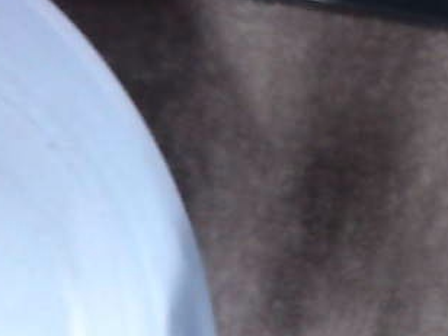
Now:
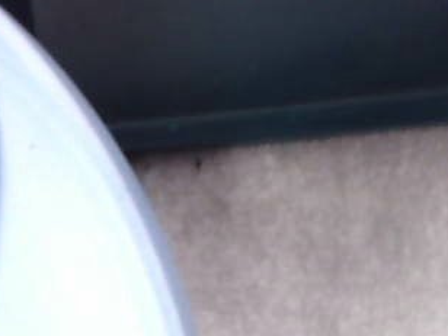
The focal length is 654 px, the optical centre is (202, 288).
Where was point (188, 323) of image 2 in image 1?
moved
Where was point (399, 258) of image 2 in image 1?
[341, 235]
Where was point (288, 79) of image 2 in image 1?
out of view
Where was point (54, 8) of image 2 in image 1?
out of view
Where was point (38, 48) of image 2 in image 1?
out of view
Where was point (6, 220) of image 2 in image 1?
out of view
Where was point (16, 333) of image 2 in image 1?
out of view
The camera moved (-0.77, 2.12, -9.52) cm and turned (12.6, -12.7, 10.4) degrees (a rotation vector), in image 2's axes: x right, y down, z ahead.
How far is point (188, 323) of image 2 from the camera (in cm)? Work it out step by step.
Same point in image 1: it moved, so can't triangulate
Estimated depth ≈ 11.4 cm
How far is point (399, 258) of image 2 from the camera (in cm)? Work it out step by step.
Same point in image 1: (341, 235)
Lens distortion: small
Corrected for the turn = (341, 235) rotated by (-12.6, 12.7, -10.4) degrees = (503, 341)
Parallax in x = 503 − 399 = 104 px
Pixels from centre = 503 − 202 = 301 px
Depth = (focal length × move right − pixels from centre × move ahead) / parallax = (654 × (-0.77) − 301 × (-9.52)) / 104 = (-503.58 − (-2865.52)) / 104 = 2361.94 / 104 = 22.7 cm
